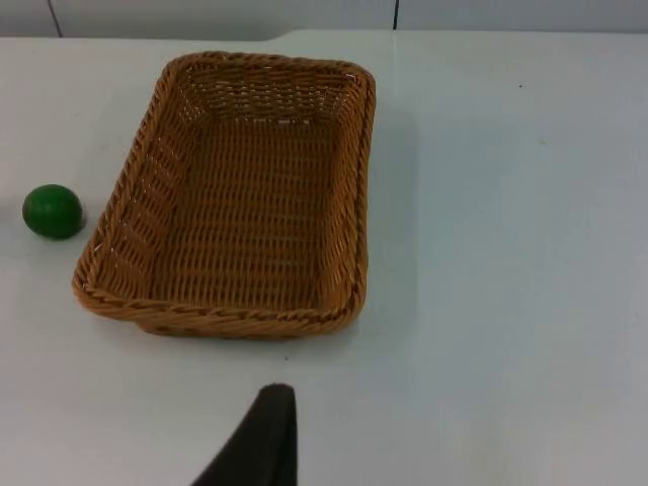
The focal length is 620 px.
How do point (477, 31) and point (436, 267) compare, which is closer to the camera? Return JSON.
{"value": "point (436, 267)"}
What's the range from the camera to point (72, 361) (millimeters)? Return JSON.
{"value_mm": 448}
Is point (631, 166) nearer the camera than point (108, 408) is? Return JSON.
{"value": false}
